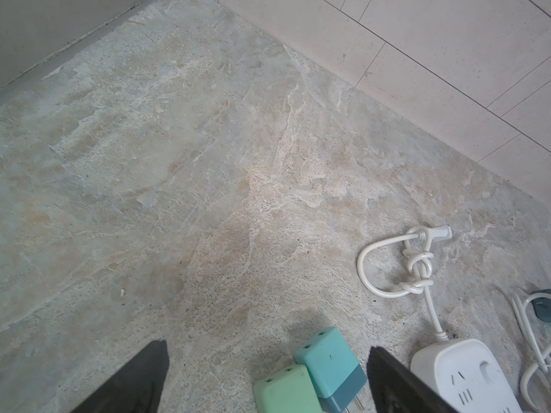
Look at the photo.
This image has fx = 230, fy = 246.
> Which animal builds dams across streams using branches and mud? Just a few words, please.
The beaver
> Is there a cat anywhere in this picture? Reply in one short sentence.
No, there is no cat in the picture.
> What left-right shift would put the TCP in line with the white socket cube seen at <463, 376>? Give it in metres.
Maybe 0.186 m to the right.
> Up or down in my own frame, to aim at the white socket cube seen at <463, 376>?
It's down.
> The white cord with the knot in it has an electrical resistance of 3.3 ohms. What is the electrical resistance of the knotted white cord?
3.3 ohms
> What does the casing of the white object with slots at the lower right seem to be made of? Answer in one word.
Plastic
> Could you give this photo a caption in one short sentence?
A robot gripper hovers over pastel blocks and a knotted white cord on a stone-look surface.
